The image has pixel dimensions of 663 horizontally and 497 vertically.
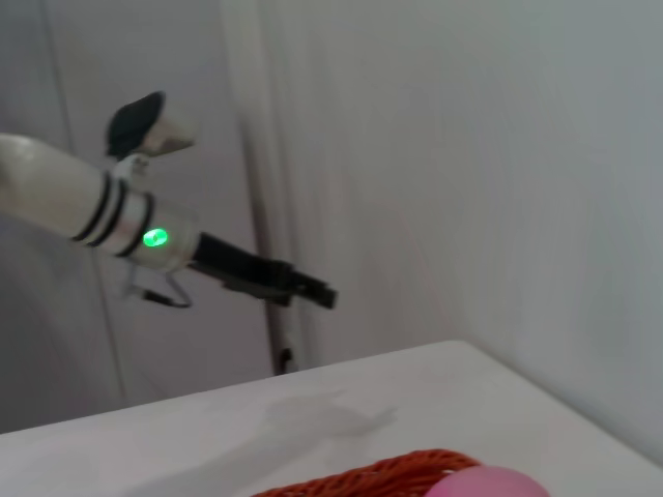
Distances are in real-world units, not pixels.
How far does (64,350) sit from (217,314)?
0.36 m

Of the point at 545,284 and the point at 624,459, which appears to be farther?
the point at 545,284

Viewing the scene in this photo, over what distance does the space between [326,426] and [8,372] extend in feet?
3.89

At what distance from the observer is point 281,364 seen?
1.67 m

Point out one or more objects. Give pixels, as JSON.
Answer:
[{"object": "peach", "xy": [487, 485]}]

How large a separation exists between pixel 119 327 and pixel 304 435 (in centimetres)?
106.1

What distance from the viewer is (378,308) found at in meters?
1.00

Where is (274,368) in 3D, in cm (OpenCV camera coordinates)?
(-17.2, 31.4, 166.8)

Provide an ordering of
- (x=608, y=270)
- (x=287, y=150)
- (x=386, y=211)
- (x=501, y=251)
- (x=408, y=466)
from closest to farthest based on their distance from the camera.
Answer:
(x=408, y=466)
(x=608, y=270)
(x=501, y=251)
(x=386, y=211)
(x=287, y=150)

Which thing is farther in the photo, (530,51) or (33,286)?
(33,286)

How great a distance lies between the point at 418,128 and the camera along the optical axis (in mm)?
796

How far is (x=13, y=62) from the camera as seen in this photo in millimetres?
1329

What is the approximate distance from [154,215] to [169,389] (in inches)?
48.31

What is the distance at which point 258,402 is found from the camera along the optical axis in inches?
26.16

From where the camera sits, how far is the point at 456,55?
2.292 ft

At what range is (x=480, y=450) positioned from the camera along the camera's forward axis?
54.3 centimetres

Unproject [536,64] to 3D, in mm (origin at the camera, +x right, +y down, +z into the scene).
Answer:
(184, -173, 589)

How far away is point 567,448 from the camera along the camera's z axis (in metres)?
0.54
